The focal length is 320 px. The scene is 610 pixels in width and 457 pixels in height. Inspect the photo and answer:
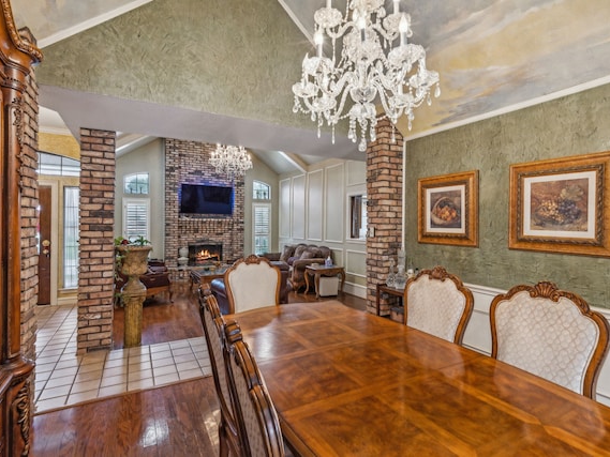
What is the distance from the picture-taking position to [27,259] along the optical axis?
2.18 m

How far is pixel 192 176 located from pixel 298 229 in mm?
3027

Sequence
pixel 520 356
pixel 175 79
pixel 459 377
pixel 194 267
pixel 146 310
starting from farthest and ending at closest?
1. pixel 194 267
2. pixel 146 310
3. pixel 175 79
4. pixel 520 356
5. pixel 459 377

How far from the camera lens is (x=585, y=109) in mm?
2261

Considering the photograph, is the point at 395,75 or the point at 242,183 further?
the point at 242,183

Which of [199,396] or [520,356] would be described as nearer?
[520,356]

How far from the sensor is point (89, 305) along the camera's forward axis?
3.33 metres

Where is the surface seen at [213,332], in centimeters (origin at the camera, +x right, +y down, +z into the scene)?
(-37, 42, 133)

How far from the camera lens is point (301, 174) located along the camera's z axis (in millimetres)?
8339

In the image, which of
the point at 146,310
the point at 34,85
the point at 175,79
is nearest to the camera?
the point at 34,85

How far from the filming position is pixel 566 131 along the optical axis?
2.37m

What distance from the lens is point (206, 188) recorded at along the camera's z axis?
8.47m

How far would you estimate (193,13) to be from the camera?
281 cm

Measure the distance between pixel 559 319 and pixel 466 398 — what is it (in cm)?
77

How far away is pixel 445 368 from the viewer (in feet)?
4.55

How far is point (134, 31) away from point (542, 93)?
10.7ft

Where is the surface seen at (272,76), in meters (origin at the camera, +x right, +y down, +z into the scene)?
(-0.31, -1.49, 3.18)

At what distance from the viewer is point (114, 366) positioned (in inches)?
120

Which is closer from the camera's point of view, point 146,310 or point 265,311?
point 265,311

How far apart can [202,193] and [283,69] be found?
577cm

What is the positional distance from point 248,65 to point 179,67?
62 cm

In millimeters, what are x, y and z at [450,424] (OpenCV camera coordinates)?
(448, 603, 986)

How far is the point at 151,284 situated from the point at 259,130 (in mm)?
3315
